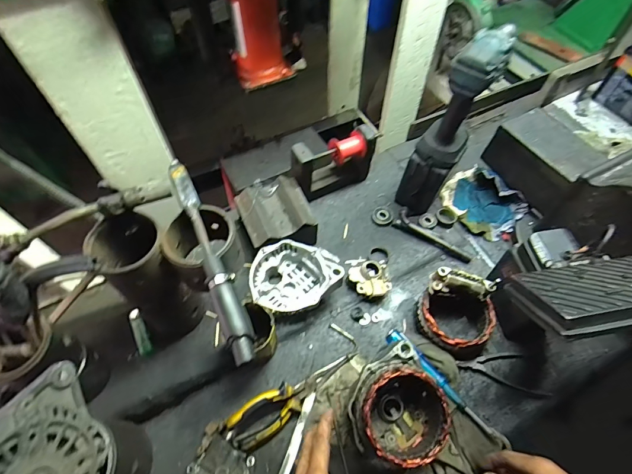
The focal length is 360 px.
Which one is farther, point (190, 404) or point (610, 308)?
point (190, 404)

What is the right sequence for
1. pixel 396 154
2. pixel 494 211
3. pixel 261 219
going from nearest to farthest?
pixel 261 219 → pixel 494 211 → pixel 396 154

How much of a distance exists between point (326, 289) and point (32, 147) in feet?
5.289

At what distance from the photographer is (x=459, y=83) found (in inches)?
19.86

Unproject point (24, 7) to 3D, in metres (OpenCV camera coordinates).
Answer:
(-0.361, -0.284, 0.443)

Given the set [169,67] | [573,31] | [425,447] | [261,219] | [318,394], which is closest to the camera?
[425,447]

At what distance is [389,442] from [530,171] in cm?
53.0

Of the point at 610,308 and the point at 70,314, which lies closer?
the point at 610,308

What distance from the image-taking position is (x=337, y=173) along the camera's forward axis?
0.739 metres

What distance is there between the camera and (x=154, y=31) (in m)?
2.298

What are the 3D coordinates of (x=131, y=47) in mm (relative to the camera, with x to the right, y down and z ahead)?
(-1190, -1224, 2303)

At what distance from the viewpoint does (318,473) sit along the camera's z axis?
1.268 feet

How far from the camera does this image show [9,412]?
1.105 feet

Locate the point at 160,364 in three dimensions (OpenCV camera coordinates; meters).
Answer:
(-0.255, 0.210, 0.589)

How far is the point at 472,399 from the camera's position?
559mm

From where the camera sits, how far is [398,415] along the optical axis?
50.6 centimetres

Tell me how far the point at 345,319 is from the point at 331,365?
8.6cm

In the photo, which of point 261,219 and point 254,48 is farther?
point 254,48

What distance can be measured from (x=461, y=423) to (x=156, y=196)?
1.721 ft

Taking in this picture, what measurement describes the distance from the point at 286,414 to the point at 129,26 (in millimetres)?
2582

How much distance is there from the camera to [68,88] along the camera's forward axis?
0.536 m

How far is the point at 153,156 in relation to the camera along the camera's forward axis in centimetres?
69.8

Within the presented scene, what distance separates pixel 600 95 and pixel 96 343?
123.5cm
